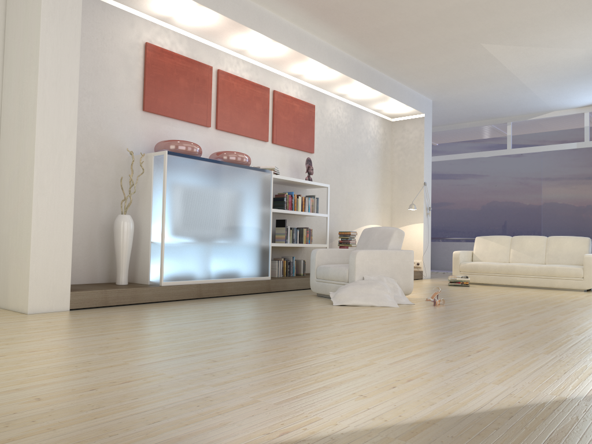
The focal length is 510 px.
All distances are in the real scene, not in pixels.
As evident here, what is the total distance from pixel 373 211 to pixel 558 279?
11.2 feet

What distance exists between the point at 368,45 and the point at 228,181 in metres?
3.27

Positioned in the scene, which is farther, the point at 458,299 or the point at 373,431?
the point at 458,299

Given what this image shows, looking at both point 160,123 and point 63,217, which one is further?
point 160,123

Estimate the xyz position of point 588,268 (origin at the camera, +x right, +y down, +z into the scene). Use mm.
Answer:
(4366, 695, 7660)

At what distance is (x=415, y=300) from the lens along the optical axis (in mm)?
5950

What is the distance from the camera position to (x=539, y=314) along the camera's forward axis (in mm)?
4864

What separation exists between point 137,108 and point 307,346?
3.87 meters

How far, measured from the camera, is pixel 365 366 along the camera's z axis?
2625 millimetres

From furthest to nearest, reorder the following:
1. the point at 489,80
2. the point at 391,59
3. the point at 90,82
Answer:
the point at 489,80
the point at 391,59
the point at 90,82

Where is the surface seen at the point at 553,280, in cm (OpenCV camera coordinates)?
(399, 90, 795)

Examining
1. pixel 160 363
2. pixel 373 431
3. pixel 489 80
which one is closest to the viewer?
pixel 373 431

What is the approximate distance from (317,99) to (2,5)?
4.85m

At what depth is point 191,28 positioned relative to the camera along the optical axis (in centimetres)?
629

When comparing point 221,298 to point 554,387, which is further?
point 221,298

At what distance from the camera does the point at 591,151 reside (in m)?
10.5

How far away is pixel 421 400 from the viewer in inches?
80.8

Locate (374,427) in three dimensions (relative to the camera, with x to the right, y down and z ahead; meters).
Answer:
(0.27, 0.70, 1.74)

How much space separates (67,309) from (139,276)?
111 centimetres

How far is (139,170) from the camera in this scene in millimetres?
5572

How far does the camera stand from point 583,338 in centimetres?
360

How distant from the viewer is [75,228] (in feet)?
17.2

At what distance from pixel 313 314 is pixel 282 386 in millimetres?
2320
